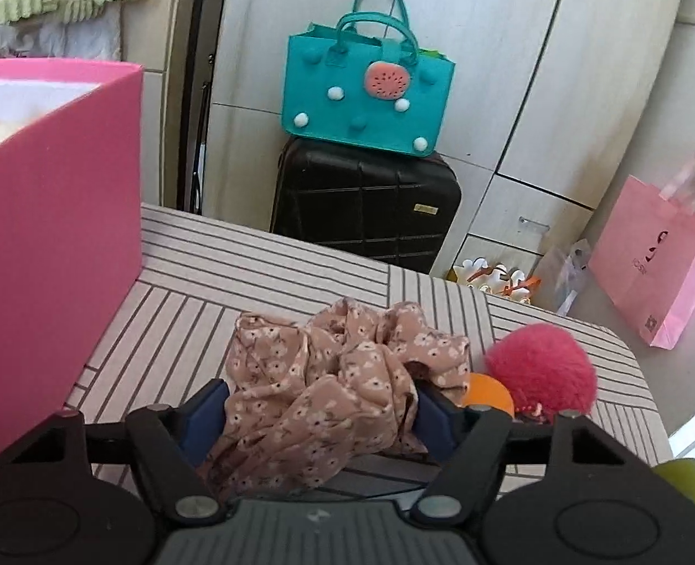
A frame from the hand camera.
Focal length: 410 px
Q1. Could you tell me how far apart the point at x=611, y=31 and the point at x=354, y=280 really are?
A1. 98.4 centimetres

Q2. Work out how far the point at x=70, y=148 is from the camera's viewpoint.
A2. 10.6 centimetres

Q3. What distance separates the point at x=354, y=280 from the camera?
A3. 25.1 centimetres

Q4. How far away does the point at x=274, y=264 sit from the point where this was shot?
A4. 24.1 centimetres

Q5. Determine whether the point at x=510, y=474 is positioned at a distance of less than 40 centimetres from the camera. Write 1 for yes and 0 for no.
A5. 1

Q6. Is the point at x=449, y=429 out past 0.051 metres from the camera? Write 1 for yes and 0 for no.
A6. 1

